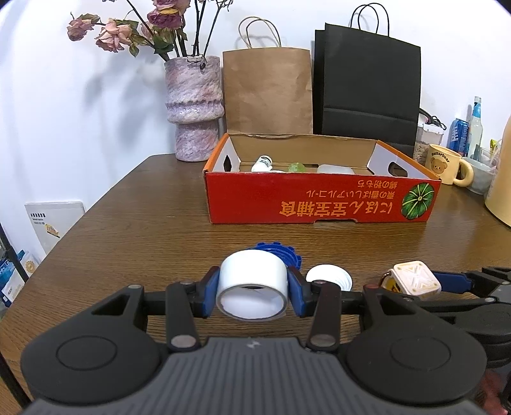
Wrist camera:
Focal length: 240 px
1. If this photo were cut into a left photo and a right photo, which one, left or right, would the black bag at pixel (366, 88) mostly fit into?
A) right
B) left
A
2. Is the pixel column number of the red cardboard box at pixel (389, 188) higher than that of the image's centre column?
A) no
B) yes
B
